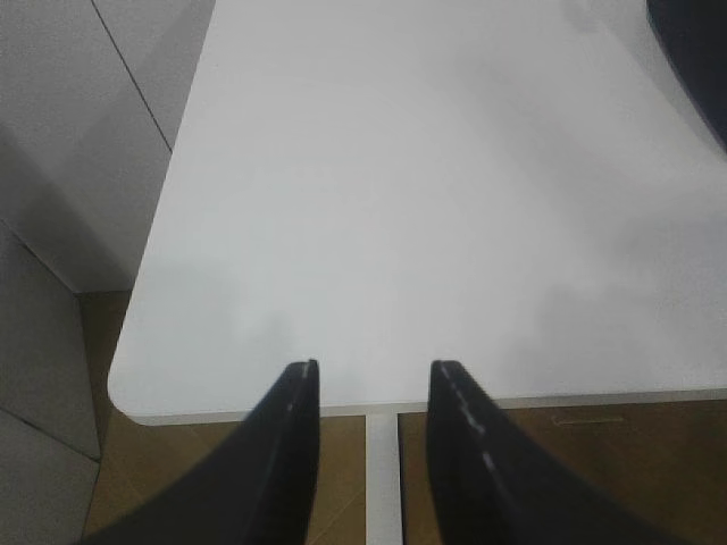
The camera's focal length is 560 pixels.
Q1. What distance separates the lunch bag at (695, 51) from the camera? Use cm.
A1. Approx. 47.3 cm.

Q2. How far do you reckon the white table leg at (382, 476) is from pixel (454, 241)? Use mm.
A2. Approx. 580 mm.

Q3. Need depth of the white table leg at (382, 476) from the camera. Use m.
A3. Approx. 0.864 m.

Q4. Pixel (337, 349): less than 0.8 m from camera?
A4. Yes.

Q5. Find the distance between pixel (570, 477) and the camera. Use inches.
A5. Approx. 3.0 in.

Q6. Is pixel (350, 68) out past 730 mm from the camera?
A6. No.

